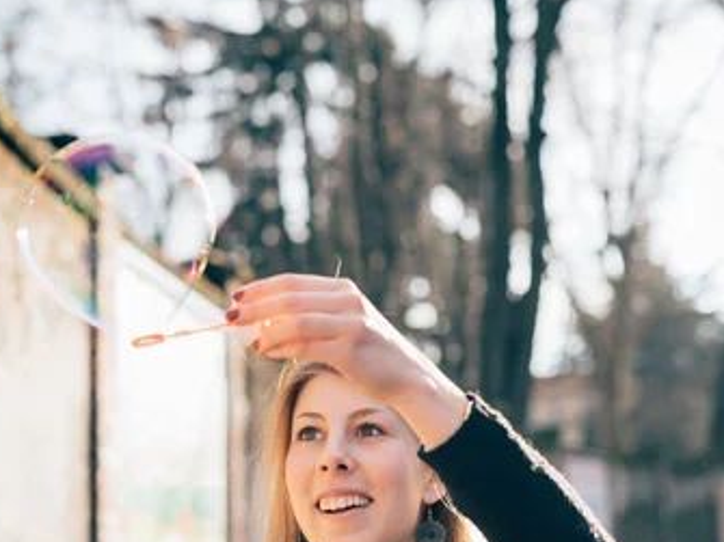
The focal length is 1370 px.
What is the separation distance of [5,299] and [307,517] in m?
3.16

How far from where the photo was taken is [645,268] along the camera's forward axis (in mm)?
44796

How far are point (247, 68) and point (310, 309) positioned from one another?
1853cm

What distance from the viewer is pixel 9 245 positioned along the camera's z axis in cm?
548

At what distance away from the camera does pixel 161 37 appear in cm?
1891

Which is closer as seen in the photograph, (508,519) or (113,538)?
(508,519)

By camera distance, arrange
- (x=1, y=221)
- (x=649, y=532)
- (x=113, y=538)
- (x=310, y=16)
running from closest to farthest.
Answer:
(x=1, y=221)
(x=113, y=538)
(x=310, y=16)
(x=649, y=532)

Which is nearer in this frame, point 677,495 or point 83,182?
point 83,182

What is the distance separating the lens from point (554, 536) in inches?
79.7

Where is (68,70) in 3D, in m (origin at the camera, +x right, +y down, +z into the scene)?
(-3.63, -2.48, 17.30)

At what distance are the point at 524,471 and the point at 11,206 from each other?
12.5ft

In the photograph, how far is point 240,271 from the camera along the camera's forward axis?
32.6 ft

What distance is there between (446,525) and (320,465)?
30cm

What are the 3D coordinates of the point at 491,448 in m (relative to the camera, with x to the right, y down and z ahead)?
(0.19, 0.26, 2.03)

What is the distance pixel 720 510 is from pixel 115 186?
26882mm

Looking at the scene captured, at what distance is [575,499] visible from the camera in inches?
82.5

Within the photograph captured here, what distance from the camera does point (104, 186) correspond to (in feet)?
12.6

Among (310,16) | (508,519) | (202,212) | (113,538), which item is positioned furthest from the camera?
(310,16)

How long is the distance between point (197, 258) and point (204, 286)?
4.99 m

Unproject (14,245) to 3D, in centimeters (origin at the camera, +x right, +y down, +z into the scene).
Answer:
(-138, -10, 554)

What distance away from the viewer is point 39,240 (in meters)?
4.01

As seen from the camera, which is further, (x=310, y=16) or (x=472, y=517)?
(x=310, y=16)

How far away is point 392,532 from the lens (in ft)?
8.16
